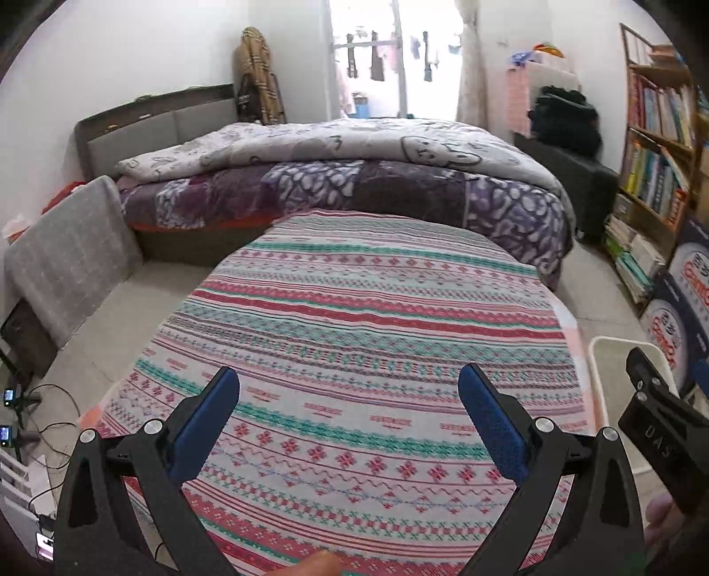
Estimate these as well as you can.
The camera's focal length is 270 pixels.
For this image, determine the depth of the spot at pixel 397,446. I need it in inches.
8.9 inches
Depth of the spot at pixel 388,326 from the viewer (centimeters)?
34.6 centimeters
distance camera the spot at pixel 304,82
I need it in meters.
2.104 meters
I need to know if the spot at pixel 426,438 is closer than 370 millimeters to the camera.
yes
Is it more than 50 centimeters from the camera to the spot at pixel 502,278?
no
